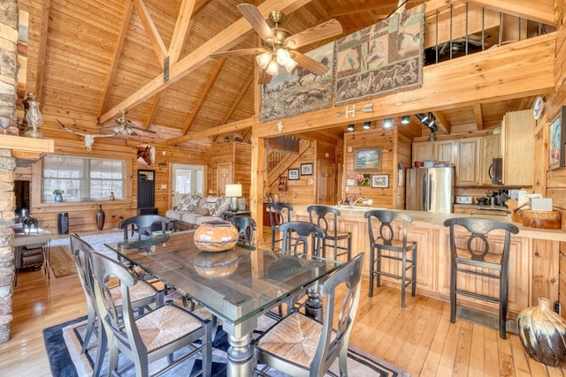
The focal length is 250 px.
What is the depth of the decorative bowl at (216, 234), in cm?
202.3
